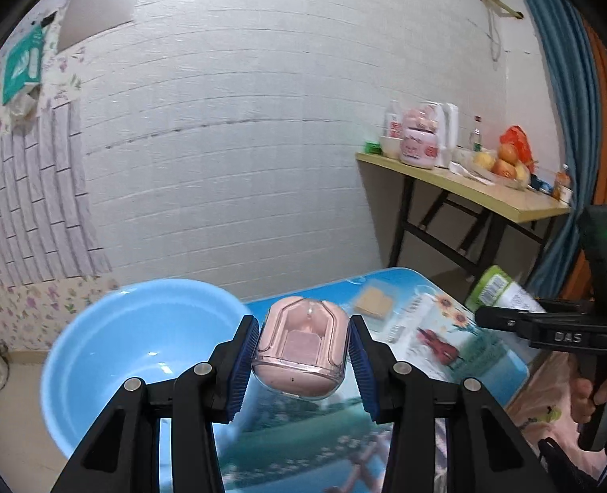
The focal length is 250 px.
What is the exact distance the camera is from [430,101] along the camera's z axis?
796mm

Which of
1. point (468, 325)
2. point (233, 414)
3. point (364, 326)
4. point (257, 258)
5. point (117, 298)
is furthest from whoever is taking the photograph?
point (257, 258)

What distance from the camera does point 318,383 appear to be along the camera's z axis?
0.084 m

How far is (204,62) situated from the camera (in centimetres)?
50.4

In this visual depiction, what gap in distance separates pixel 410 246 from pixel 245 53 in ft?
3.478

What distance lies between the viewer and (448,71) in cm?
74.8

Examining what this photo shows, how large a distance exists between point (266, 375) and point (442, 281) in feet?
5.107

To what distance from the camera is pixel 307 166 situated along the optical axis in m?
0.767

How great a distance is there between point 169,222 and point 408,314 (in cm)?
69.2

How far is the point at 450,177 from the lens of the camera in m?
0.505

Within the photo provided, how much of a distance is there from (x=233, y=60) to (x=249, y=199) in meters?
0.443

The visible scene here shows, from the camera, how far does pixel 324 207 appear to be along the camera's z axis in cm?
85.5

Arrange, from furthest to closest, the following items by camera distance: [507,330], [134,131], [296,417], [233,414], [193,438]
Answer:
[134,131] → [296,417] → [507,330] → [233,414] → [193,438]

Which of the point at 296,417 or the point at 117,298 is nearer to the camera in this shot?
the point at 296,417

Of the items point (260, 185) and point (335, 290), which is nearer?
point (335, 290)

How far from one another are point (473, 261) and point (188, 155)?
0.902 metres

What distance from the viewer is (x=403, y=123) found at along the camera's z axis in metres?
0.617

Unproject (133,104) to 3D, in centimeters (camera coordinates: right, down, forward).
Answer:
(-47.7, -41.0, 47.8)

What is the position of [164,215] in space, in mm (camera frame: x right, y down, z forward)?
(-425, -100, 663)

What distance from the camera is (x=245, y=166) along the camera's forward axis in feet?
2.287

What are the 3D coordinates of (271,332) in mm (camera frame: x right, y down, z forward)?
(-13, 36, 97)

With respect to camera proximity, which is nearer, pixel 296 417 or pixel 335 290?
pixel 296 417

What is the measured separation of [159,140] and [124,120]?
135mm
